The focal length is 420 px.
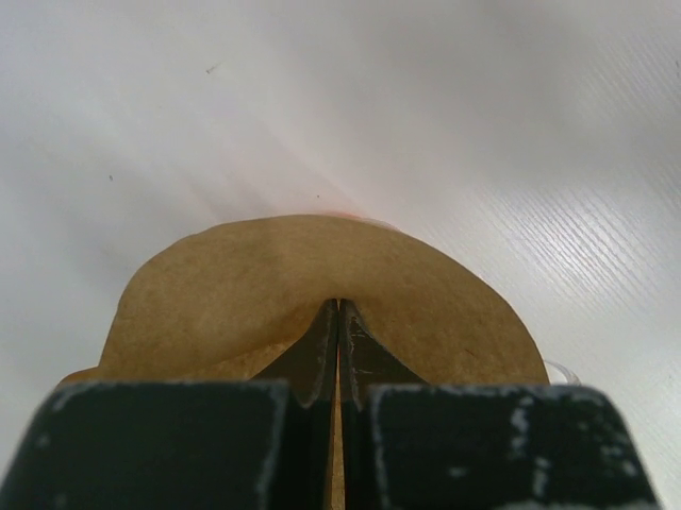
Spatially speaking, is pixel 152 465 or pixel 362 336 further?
pixel 362 336

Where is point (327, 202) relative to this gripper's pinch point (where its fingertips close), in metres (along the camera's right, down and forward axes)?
(-0.010, -0.057, 0.145)

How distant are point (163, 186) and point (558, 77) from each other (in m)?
0.283

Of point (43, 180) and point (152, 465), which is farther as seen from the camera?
point (43, 180)

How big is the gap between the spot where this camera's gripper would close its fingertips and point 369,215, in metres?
0.154

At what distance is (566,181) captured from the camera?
0.943ft

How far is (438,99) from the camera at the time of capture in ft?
0.924

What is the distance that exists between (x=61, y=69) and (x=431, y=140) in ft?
0.857

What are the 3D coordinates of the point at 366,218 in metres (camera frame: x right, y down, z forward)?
(0.016, -0.028, 0.294)

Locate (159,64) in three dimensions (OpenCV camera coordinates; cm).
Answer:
(-12.7, -13.4, 28.3)

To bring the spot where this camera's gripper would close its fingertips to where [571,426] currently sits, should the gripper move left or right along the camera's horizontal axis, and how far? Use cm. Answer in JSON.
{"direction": "right", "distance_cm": 2.0}

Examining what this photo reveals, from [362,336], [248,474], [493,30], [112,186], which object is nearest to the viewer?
[248,474]

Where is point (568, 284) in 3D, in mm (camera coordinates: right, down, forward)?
(162, 19, 298)

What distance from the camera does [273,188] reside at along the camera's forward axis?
0.294m

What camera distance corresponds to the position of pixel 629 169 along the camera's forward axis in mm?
285

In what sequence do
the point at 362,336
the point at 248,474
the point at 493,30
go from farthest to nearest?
1. the point at 493,30
2. the point at 362,336
3. the point at 248,474

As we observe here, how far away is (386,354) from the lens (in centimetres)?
9.4

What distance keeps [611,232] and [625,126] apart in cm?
7.2

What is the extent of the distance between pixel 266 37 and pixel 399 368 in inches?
10.45

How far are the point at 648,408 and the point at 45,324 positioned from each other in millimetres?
463

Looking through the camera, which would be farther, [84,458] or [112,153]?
[112,153]

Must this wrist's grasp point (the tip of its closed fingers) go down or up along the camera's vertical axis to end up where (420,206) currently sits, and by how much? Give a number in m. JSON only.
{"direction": "up", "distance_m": 0.054}

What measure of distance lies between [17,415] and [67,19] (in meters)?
0.300

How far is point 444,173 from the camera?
289mm

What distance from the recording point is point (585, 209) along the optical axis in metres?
0.290

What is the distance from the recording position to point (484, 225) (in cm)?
29.4

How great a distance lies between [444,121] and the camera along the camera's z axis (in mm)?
284
